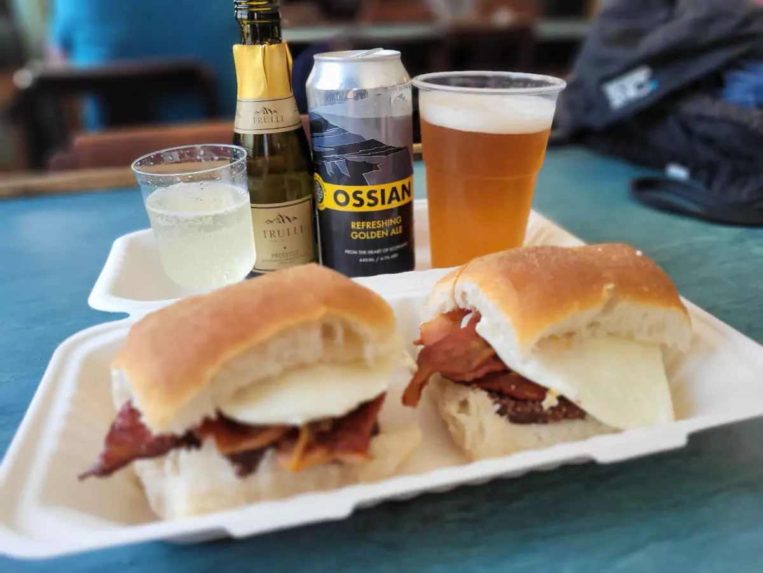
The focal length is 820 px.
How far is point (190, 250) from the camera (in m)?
0.515
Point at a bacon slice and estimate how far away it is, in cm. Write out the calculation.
Location: (133, 443)
Opposite edges: (79, 475), (192, 434)
Span in pixels = sqrt((192 - 79)^2 + (475 - 434)^2) = 120 px
True span ≈ 5.4 cm
Distance from the camera = focal length * true span / span in pixels = 820 * 5.4 / 120 = 36.9 cm
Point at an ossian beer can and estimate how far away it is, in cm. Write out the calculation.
Location: (362, 161)
Opposite edges: (356, 51), (369, 275)
Span in pixels = sqrt((369 - 356)^2 + (275 - 51)^2) = 224 px
True span ≈ 13.7 cm
Distance from the camera = focal length * true span / span in pixels = 820 * 13.7 / 224 = 50.2 cm
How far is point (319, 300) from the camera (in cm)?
38.4
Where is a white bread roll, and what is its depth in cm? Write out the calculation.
Location: (245, 358)
Opposite edges: (144, 423), (393, 326)
Span in pixels = sqrt((393 - 144)^2 + (423 - 326)^2) = 267 px
True span ≈ 12.3 cm
Distance from the camera = focal length * true span / span in pixels = 820 * 12.3 / 267 = 37.8 cm
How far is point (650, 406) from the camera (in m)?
0.407
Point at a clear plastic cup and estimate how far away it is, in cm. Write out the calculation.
Location: (481, 157)
Opposite edges: (463, 263), (496, 72)
Span in pixels = sqrt((496 - 463)^2 + (263 - 72)^2) = 194 px
True span ≈ 12.5 cm
Distance from the camera = focal length * true span / span in pixels = 820 * 12.5 / 194 = 52.8 cm
